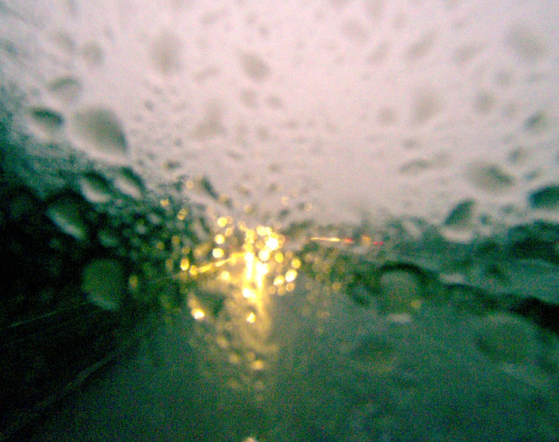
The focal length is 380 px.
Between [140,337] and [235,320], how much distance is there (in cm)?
241

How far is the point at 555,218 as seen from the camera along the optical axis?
5740 centimetres

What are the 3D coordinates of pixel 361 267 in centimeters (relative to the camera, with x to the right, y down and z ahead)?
(586, 348, 2821)

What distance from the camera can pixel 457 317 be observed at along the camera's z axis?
32.1 ft

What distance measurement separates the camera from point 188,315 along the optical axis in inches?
381

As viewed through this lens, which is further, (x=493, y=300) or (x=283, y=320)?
(x=493, y=300)

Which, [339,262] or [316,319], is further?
[339,262]

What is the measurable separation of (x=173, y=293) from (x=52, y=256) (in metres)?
6.58

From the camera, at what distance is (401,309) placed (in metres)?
11.0

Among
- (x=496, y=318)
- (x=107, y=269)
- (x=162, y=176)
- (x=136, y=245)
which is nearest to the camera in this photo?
(x=496, y=318)

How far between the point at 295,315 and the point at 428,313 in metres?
3.62

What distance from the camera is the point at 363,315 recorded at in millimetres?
10137

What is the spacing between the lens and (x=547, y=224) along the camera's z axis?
62.4 m

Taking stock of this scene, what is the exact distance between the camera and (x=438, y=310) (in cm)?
1072

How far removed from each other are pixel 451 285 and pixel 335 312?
16.7ft

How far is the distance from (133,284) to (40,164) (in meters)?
7.78

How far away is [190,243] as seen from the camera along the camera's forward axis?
66913mm

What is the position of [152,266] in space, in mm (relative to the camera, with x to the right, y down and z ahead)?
(-9996, 3513, 28546)

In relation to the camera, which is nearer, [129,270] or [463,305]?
[463,305]

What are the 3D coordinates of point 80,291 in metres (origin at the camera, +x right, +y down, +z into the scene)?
(-8.60, 3.00, 15.48)

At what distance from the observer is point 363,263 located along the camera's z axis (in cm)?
3002

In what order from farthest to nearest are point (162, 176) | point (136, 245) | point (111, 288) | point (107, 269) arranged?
1. point (162, 176)
2. point (136, 245)
3. point (107, 269)
4. point (111, 288)

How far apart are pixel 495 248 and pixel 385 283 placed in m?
37.1
